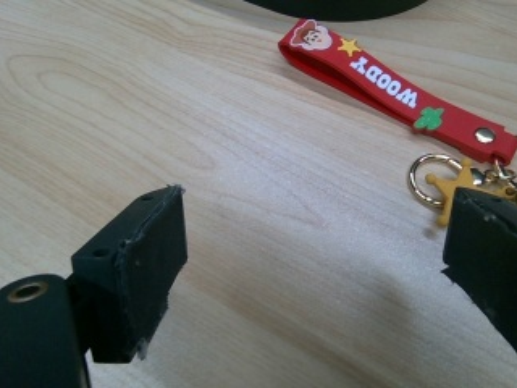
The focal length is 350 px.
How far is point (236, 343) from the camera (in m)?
0.113
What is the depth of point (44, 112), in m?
0.157
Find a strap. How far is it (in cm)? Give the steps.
Location: (327, 55)
Opposite edges: (288, 34), (513, 155)
Span in the image = sqrt((513 - 288)^2 + (155 - 34)^2) = 255 px
True span: about 10.5 cm
Depth = focal length * true span / span in the image = 350 * 10.5 / 255 = 14.4 cm
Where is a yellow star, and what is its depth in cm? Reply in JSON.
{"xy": [348, 46], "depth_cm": 15.4}
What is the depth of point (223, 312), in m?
0.117
